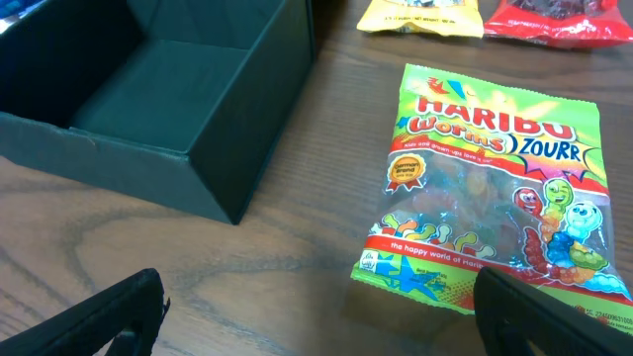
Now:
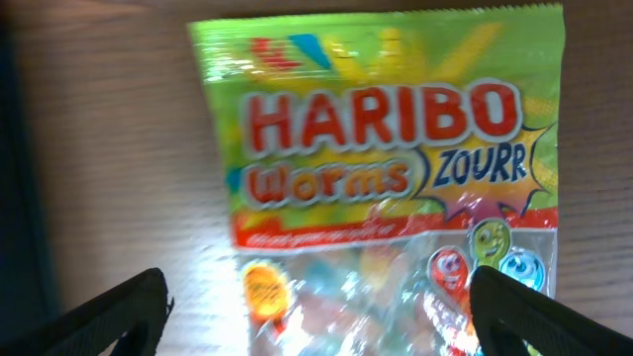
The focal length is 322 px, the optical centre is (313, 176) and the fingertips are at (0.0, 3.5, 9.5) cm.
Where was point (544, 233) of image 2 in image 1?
[597, 196]
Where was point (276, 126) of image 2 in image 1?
[433, 104]
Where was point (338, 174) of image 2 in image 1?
[463, 129]
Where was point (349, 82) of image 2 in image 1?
[473, 104]
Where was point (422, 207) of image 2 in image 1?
[511, 158]
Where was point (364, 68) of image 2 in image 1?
[482, 102]
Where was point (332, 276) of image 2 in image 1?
[450, 173]
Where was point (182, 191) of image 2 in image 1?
[364, 130]
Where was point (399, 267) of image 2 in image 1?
[493, 186]
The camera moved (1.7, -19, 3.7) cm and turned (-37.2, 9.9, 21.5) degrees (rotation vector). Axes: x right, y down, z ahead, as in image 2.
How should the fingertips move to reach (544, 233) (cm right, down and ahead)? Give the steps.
Same point in image 1: (597, 196)
Lens distortion: small
Corrected for the turn = (597, 196) rotated by (37.2, -9.9, -21.5) degrees = (521, -145)
Parallax in y = -145 - 233 = -378 px
Pixels from centre = -145 - 176 = -321 px
Depth = (focal length * move down - pixels from centre * move ahead) / parallax = (322 * (-19) - (-321) * 3.7) / (-378) = (-6118 - (-1187.7)) / (-378) = -4930.3 / (-378) = 13.0 cm
Right of the camera = (x - centre x) * depth / focal length = (544 - 313) * 13.0 / 322 = 9.3 cm
Down from the camera = (y - centre y) * depth / focal length = (233 - 176) * 13.0 / 322 = 2.3 cm
From the fingertips = (right, down, depth) - fingertips = (9.3, 2.3, 13.0) - (0.0, 3.5, 9.5) = (9.3, -1.2, 3.5) cm
Would the fingertips close on that exact spot? no
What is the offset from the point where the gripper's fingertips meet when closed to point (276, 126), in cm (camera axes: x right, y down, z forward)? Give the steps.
Same point in image 1: (433, 104)
Lens distortion: small
Corrected for the turn = (433, 104) rotated by (37.2, -9.9, -21.5) degrees = (316, -245)
Parallax in y = -245 - 126 = -371 px
Pixels from centre = -245 - 176 = -421 px
Depth = (focal length * move down - pixels from centre * move ahead) / parallax = (322 * (-19) - (-421) * 3.7) / (-371) = (-6118 - (-1557.7)) / (-371) = -4560.3 / (-371) = 12.3 cm
Right of the camera = (x - centre x) * depth / focal length = (276 - 313) * 12.3 / 322 = -1.4 cm
Down from the camera = (y - centre y) * depth / focal length = (126 - 176) * 12.3 / 322 = -1.9 cm
From the fingertips = (right, down, depth) - fingertips = (-1.4, -1.9, 12.3) - (0.0, 3.5, 9.5) = (-1.4, -5.4, 2.8) cm
Would the fingertips close on that exact spot? no
